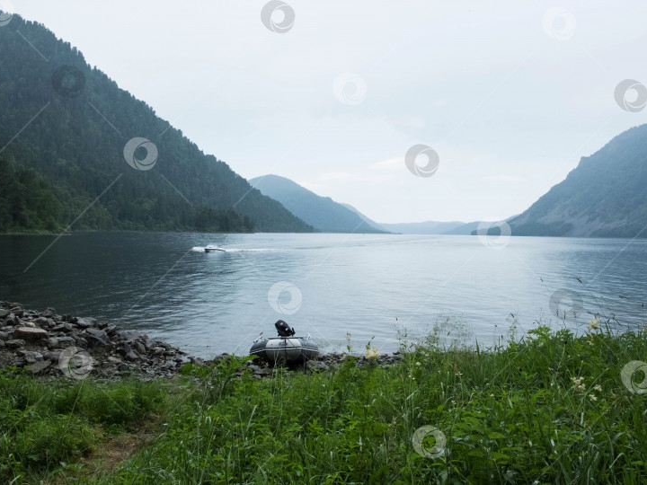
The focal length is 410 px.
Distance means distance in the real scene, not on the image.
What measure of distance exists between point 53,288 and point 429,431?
35576mm

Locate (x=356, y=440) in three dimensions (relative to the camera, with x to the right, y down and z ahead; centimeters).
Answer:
(33, 198, 406)

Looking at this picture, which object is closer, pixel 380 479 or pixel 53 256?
pixel 380 479

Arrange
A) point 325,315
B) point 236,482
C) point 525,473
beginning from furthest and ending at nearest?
point 325,315 → point 236,482 → point 525,473

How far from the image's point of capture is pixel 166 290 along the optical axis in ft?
113

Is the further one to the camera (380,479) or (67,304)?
(67,304)

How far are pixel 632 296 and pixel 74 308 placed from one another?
134 ft

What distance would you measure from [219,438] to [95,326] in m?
16.2

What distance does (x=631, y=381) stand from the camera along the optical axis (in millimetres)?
4859

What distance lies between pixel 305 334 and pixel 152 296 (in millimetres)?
15134

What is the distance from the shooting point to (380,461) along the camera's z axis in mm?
3652

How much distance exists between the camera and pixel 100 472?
18.0 feet

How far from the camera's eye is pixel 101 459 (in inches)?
240

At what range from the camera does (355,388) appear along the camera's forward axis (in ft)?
21.4

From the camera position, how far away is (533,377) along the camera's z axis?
661cm

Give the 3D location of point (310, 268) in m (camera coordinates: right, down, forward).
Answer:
(-1.84, 3.85, 58.80)

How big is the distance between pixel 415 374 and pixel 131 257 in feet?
207

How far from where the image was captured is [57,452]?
6.15 metres

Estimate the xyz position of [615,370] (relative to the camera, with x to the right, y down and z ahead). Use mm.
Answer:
(4248, 1862, 5782)

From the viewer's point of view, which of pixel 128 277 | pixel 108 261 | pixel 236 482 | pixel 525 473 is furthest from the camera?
pixel 108 261

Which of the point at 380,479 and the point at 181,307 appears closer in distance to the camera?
the point at 380,479

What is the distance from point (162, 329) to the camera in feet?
72.0

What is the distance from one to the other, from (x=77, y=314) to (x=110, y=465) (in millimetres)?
20940
